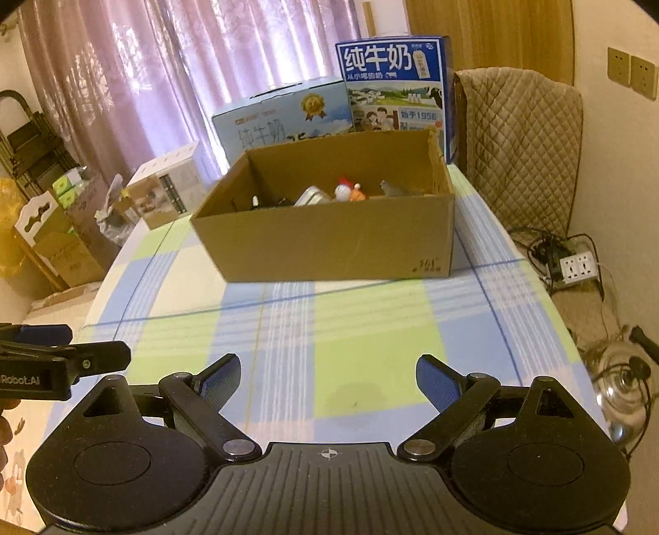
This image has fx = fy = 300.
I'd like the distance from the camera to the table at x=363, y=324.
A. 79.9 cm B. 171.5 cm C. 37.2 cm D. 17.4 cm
C.
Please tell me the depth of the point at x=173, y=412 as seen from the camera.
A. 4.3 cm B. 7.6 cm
B.
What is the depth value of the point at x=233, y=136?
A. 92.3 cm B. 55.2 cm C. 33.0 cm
B.
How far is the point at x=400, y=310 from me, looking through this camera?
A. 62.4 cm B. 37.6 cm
B.
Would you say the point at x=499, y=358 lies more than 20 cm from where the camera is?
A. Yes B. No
A.
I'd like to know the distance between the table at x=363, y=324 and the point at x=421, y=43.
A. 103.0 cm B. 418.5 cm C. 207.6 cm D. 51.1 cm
D.
